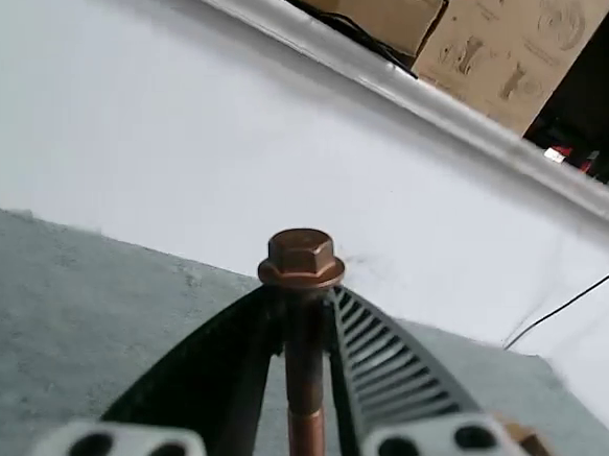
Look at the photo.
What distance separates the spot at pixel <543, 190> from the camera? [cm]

It's about 65.5 centimetres away.

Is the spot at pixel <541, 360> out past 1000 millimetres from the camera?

no

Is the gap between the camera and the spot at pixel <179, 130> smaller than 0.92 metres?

yes

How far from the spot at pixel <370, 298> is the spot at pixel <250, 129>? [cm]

Best guess: 28.8 centimetres.

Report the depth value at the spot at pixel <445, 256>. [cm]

Estimated at 64.7 centimetres.

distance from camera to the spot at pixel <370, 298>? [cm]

63.0 centimetres or so.

